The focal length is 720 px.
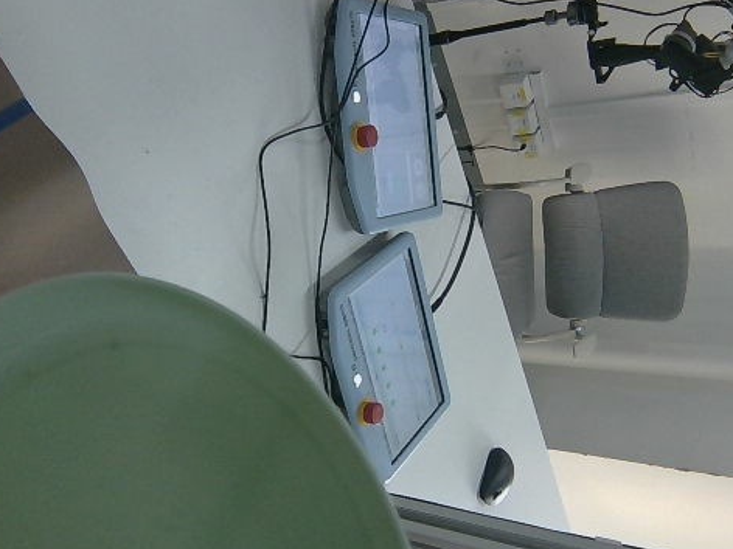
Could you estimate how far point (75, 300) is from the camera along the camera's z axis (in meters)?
0.224

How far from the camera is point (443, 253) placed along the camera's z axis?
45.96 inches

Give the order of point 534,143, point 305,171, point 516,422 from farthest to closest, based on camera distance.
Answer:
point 534,143 > point 516,422 > point 305,171

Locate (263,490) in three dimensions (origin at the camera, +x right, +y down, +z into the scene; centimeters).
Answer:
(-3.2, 6.6, 22.0)

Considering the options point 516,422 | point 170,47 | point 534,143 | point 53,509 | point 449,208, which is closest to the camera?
point 53,509

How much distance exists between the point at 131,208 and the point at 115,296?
470mm

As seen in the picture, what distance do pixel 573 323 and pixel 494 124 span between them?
2.649 ft

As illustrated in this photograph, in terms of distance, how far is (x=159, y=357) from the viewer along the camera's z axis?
0.755ft

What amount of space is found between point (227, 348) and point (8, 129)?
32.3 cm

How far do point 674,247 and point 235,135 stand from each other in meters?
1.771

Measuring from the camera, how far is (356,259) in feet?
3.179

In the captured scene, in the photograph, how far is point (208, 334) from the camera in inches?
9.01

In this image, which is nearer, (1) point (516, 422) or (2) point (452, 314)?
(2) point (452, 314)

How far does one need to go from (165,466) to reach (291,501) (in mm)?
42

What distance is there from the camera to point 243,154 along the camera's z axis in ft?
2.584

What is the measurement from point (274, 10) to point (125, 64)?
0.230 meters

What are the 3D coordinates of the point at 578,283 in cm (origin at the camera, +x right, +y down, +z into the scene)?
(67.0, 2.7, 227.1)

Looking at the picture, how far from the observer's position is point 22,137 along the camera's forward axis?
1.552ft

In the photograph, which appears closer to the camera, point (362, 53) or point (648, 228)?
point (362, 53)

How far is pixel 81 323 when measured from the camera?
0.228 meters

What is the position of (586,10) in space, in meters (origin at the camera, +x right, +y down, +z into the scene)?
(0.330, -0.398, 1.084)

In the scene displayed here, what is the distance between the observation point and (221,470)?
224 millimetres
